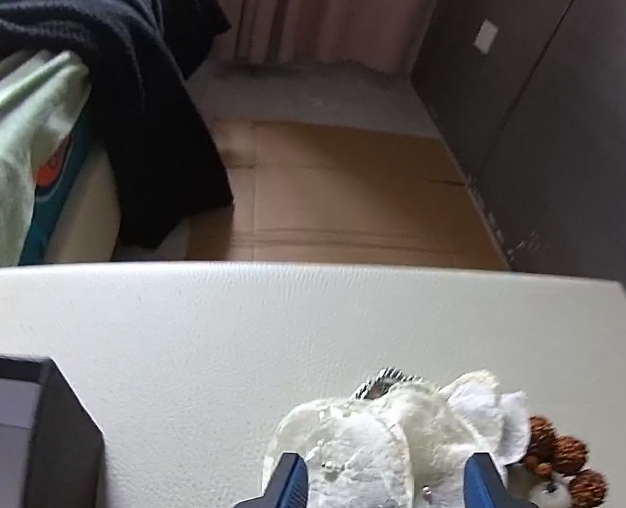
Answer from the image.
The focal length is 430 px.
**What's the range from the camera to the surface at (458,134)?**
Looks like 118.2 centimetres.

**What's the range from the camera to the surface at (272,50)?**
Looks like 135.5 centimetres.

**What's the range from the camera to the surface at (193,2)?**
Looks like 83.8 centimetres.

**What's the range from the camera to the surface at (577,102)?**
Looks like 70.7 centimetres.

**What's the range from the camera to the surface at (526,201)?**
Looks like 86.8 centimetres.

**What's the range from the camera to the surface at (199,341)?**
Looks like 18.1 centimetres.

